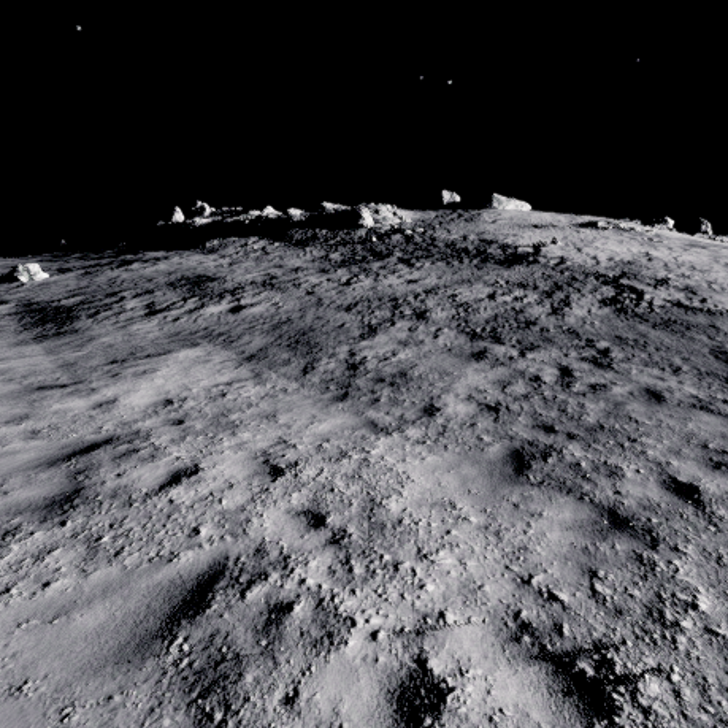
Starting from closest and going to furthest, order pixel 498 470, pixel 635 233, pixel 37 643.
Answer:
pixel 37 643 < pixel 498 470 < pixel 635 233

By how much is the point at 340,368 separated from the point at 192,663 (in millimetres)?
8653

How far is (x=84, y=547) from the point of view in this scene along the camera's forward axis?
490 centimetres

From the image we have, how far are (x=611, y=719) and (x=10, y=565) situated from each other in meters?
4.73

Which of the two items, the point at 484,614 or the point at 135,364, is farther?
the point at 135,364

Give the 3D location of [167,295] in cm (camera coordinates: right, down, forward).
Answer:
(-847, -306, 2289)

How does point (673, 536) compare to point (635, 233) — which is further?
point (635, 233)

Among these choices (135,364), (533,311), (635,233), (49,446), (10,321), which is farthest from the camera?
(635,233)

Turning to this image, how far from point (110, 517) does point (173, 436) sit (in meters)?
2.45

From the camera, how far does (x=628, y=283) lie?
65.9 feet

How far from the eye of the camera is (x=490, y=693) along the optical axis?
126 inches

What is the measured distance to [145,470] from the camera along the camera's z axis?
655 centimetres

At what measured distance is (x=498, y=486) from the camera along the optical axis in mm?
5976

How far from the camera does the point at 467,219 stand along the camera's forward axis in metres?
47.9

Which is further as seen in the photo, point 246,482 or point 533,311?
point 533,311

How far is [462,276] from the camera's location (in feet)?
76.6

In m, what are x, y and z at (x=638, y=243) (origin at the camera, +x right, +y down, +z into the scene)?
(20.22, -8.90, 35.08)

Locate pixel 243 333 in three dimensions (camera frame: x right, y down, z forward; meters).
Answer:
(-3.59, -0.97, 15.78)

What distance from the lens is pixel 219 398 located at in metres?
9.99

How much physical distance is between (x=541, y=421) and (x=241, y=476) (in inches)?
183

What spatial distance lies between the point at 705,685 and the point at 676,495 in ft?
8.98

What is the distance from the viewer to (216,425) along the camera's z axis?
830 centimetres

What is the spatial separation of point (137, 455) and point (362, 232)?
1557 inches
